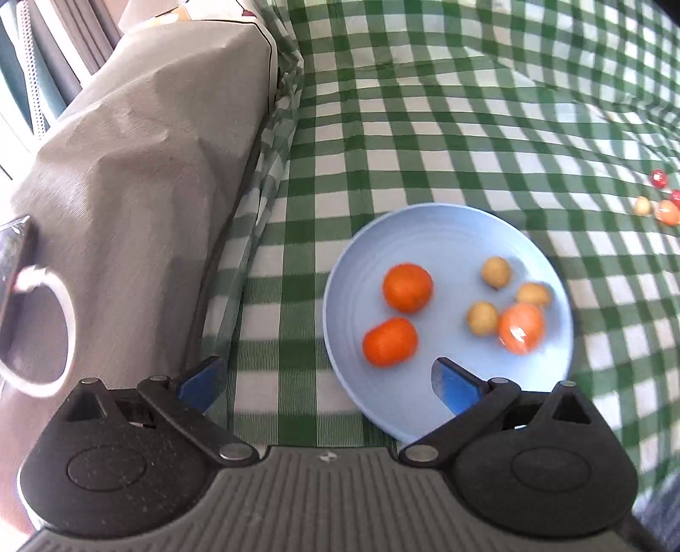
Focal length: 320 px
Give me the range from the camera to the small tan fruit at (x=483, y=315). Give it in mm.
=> 212 millimetres
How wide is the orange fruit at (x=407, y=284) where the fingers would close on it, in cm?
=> 4 centimetres
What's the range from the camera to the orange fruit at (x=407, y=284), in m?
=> 0.22 metres
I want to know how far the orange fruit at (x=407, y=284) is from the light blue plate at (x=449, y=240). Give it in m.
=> 0.07 metres
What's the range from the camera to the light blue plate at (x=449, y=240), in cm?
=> 26 centimetres
